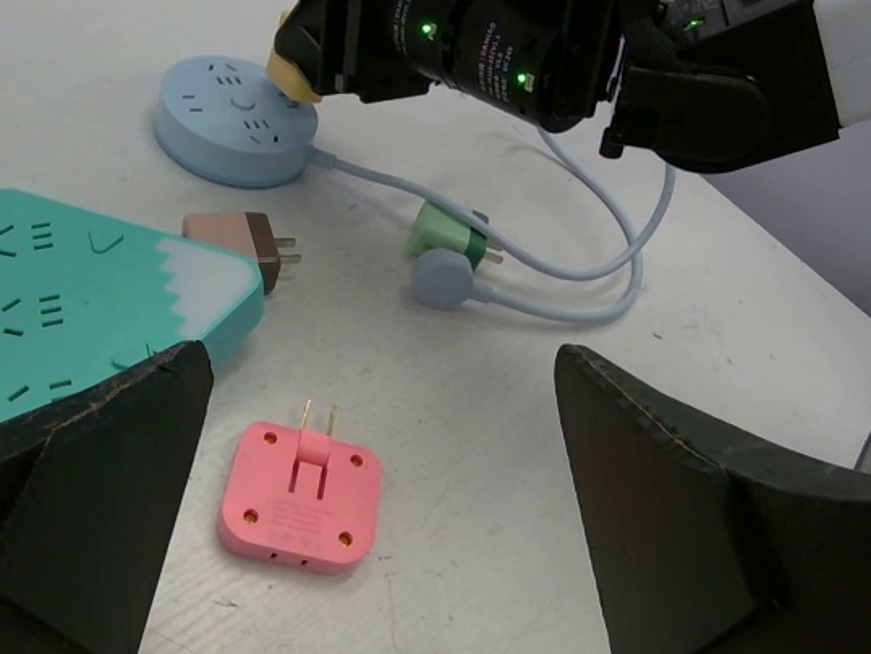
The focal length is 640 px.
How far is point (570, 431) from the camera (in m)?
0.14
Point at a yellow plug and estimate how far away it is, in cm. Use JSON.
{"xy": [282, 72], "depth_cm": 39.7}
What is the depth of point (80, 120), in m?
0.38
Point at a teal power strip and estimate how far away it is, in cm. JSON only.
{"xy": [81, 293], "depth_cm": 26.4}
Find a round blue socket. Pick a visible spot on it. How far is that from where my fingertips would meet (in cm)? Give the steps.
Where the fingertips would meet: at (379, 359), depth ≈ 14.9 cm
Round blue socket: at (229, 127), depth ≈ 38.4 cm
Forward = object depth − fingertip depth = 38.4 − 14.9 = 23.5 cm
Right of the fingertips ≈ -10.0 cm
Down from the fingertips ≈ -11.4 cm
Total distance = √(forward² + right² + down²) = √(23.5² + (-10.0)² + (-11.4)²) = 28.0 cm
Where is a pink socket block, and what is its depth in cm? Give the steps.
Location: (301, 496)
Edge pixels: (228, 482), (377, 514)
Size in pixels = √((377 − 228)² + (514 − 482)²) = 152 px
Physical size ≈ 6.4 cm
Depth = focal length × physical size ÷ size in pixels = 640 × 6.4 ÷ 152 = 26.9 cm
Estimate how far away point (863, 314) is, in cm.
59.4
